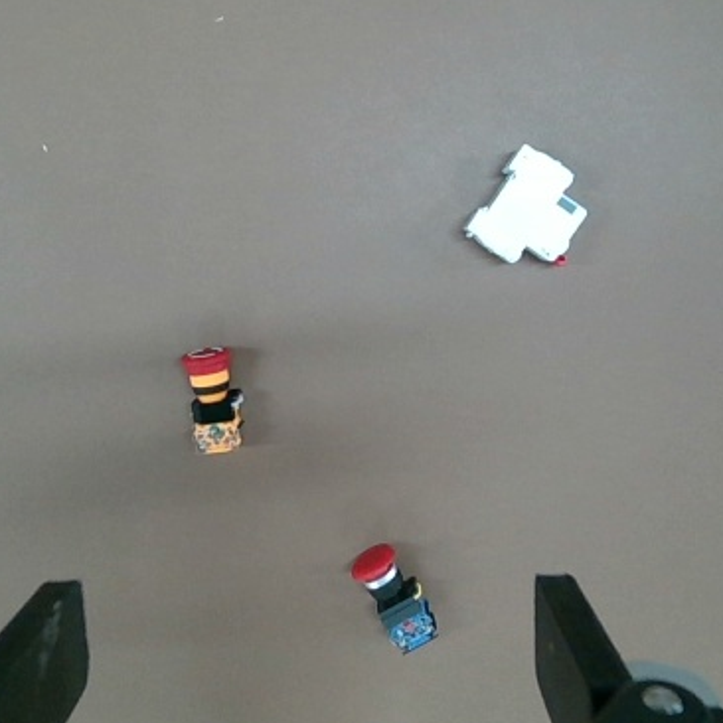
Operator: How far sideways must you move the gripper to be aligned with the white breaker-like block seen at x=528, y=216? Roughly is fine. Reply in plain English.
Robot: Relative to the jaws, the side-to-side position of the white breaker-like block seen at x=528, y=216 is 14cm right.
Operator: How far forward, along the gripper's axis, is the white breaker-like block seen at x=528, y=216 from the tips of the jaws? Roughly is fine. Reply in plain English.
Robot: The forward offset of the white breaker-like block seen at x=528, y=216 from the gripper's fingertips along the tool axis is 39cm.
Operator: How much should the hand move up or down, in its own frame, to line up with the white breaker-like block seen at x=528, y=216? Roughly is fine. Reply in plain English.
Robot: The TCP, moving up or down in the gripper's frame to center on the white breaker-like block seen at x=528, y=216, needs to go 8cm up.
